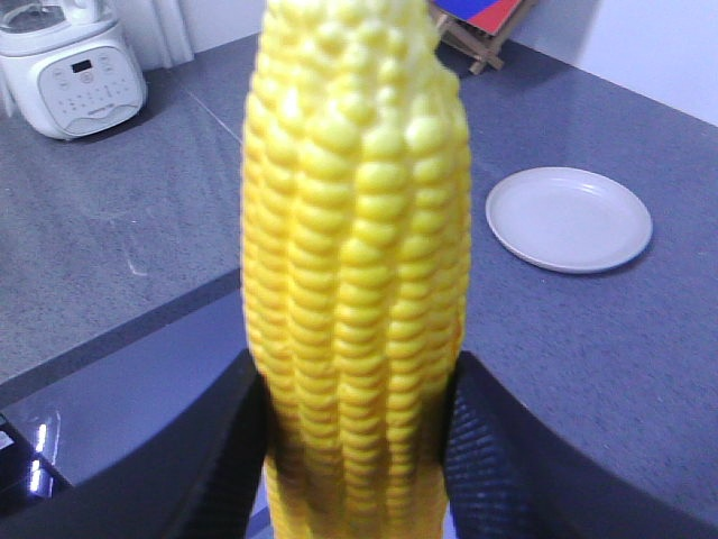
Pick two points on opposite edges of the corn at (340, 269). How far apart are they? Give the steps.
Actual size ~ 3.8 cm
Edge pixels: (242, 269), (468, 269)
Apparent size = 468 - 242 = 226 px
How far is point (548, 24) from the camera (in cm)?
105.9
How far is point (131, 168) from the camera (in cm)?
89.6
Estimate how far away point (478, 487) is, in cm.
7.0
